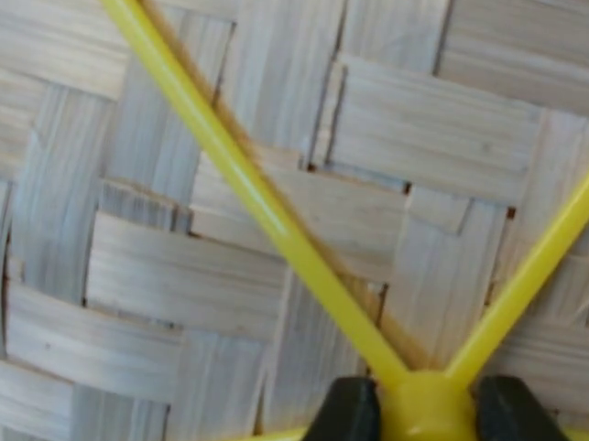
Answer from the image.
1. Between the surface at (341, 82) and the surface at (274, 398), what's the distance? Reply in plain English.
Measured point to point, the surface at (341, 82) and the surface at (274, 398) are 50 millimeters apart.
2. What's the range from the camera to the surface at (442, 356)? Reply in plain English.
The surface at (442, 356) lies at roughly 124 millimeters from the camera.
3. Tell me how far it is between the surface at (558, 347) and the surface at (442, 356). Reply in plain English.
In the real scene, the surface at (558, 347) and the surface at (442, 356) are separated by 19 millimeters, point to point.
4. Depth estimate for the surface at (341, 82), please. Reply in plain English.
Looking through the camera, the surface at (341, 82) is about 119 millimeters away.
5. Tell me how far it is between the surface at (500, 205) and the surface at (262, 384). Reply in plain English.
The surface at (500, 205) and the surface at (262, 384) sit about 46 millimeters from each other.
6. Report the depth value at the surface at (500, 205). Reply in plain English.
From the lens, the surface at (500, 205) is about 120 millimeters away.
7. How far into the scene is the surface at (219, 186), counting from the camera? Reply in plain English.
From where the picture was taken, the surface at (219, 186) is about 125 millimeters away.
